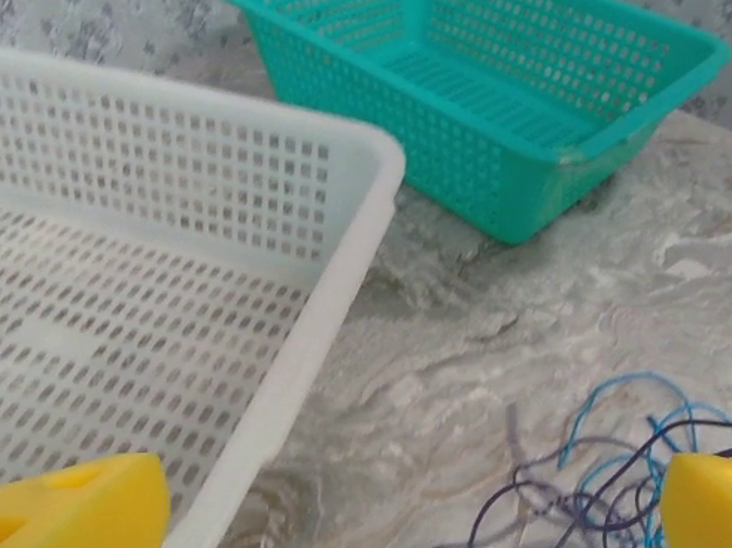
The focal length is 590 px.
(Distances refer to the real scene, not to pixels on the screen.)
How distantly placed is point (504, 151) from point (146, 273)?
239 mm

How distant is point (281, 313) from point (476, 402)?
0.426ft

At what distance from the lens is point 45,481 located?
0.083m

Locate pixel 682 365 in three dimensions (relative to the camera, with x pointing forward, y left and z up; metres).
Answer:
(0.348, -0.195, -0.057)

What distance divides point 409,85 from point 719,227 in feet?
0.903

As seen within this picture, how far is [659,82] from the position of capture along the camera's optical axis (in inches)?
18.73

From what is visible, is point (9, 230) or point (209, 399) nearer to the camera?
point (209, 399)

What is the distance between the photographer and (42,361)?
1.100 feet

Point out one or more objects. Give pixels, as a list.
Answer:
- cables (622,504)

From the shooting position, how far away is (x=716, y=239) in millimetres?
432

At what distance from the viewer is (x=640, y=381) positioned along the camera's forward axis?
0.339 metres

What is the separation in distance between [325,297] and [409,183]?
24.3cm

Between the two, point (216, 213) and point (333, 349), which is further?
point (216, 213)

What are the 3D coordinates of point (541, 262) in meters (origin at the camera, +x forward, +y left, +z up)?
(0.409, -0.125, 0.008)

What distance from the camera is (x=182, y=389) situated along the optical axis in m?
0.324

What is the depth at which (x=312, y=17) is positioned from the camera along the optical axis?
550 millimetres

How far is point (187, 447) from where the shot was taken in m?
0.303
